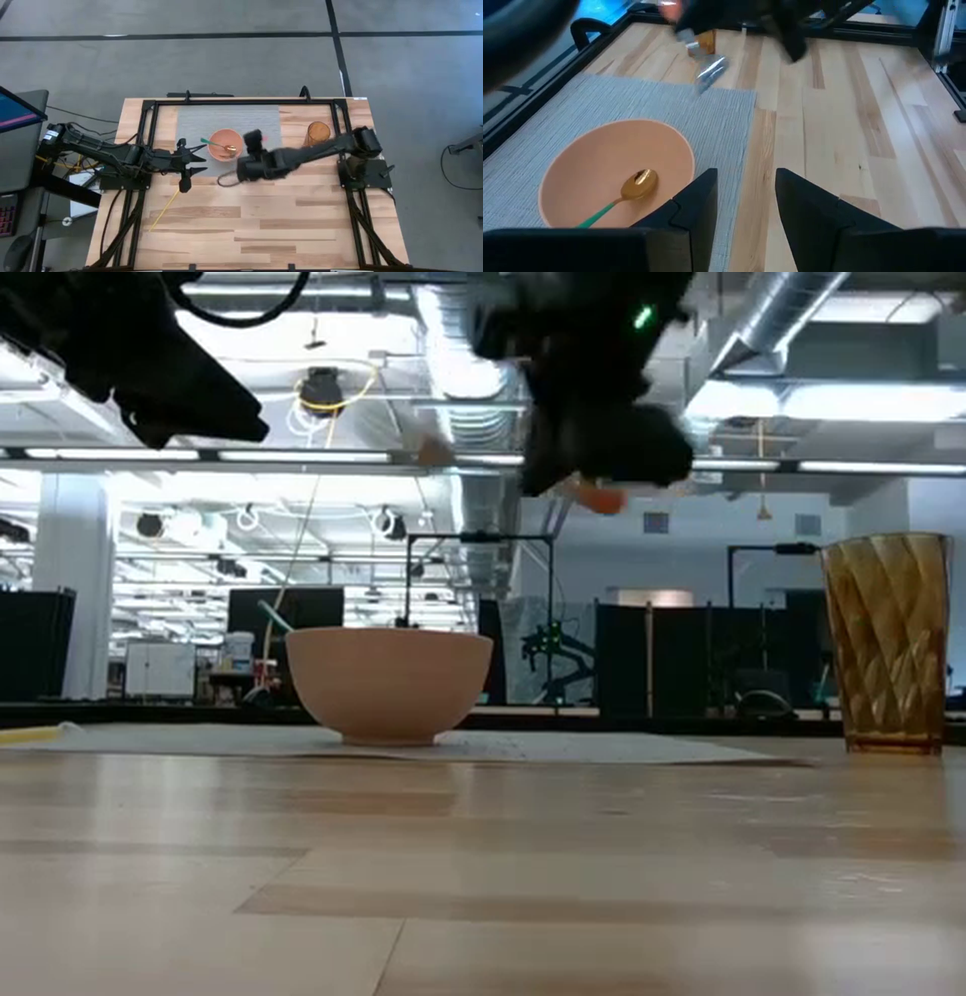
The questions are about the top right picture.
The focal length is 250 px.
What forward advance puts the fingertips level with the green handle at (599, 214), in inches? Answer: 3.7 in.
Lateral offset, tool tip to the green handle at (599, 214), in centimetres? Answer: 13.0 cm left.
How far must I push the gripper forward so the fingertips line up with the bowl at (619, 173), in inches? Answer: 6.4 in.
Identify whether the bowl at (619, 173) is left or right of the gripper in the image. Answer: Left.
